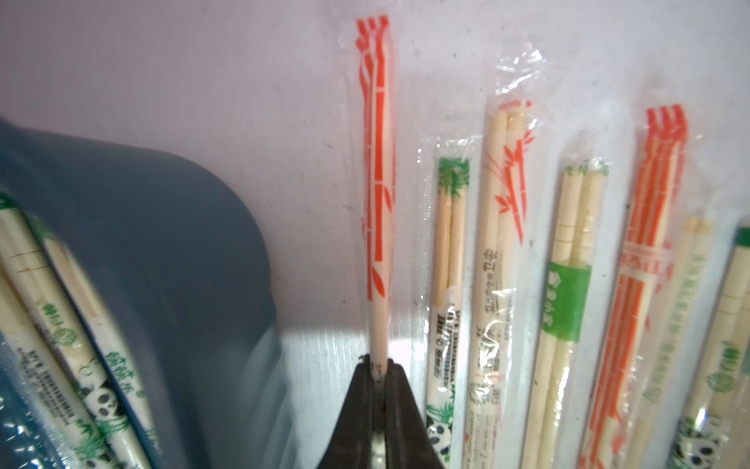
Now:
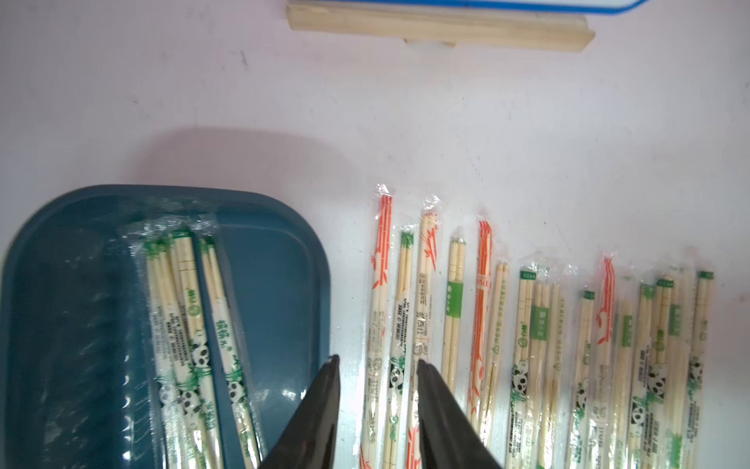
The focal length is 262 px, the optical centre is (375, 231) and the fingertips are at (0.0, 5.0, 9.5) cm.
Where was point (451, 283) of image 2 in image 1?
[559, 268]
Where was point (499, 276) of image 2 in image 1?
[684, 246]
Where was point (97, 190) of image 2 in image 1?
out of view
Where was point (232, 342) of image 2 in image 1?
[140, 386]
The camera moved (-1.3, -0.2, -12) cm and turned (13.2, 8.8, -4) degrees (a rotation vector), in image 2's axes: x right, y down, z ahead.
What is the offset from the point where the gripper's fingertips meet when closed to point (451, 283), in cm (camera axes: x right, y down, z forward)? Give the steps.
In image 1: (559, 268)
Lens distortion: small
With the camera's turn undone = (559, 268) rotated by (-13.2, -8.8, 4) degrees = (509, 338)
Shift in x = 509 - 451 = 58 px
Pixels from centre = 509 - 375 = 134 px
Depth = (focal length * move right - pixels from centre * move ahead) / shift = (262 * (-1.3) - 134 * (-12)) / 58 = (-340.6 - (-1608)) / 58 = 1267.4 / 58 = 21.9 cm
Right of the camera ≈ 6.4 cm
Down from the camera ≈ 4.1 cm
From the fingertips = (right, down, depth) - fingertips = (6.4, 4.1, 21.9) - (0.0, 5.0, 9.5) = (6.4, -0.9, 12.4) cm
If I closed now, would that point be between the fingertips? no
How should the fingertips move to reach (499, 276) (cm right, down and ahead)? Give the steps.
In image 1: (684, 246)
Lens distortion: small
With the camera's turn undone = (684, 246) rotated by (-13.2, -8.8, 4) degrees = (609, 320)
Shift in x = 609 - 499 = 110 px
Pixels from centre = 609 - 375 = 234 px
Depth = (focal length * move right - pixels from centre * move ahead) / shift = (262 * (-1.3) - 234 * (-12)) / 110 = (-340.6 - (-2808)) / 110 = 2467.4 / 110 = 22.4 cm
Right of the camera ≈ 10.6 cm
Down from the camera ≈ 3.7 cm
From the fingertips = (right, down, depth) - fingertips = (10.6, 3.7, 22.4) - (0.0, 5.0, 9.5) = (10.6, -1.3, 12.9) cm
If I closed now, would that point be between the fingertips? no
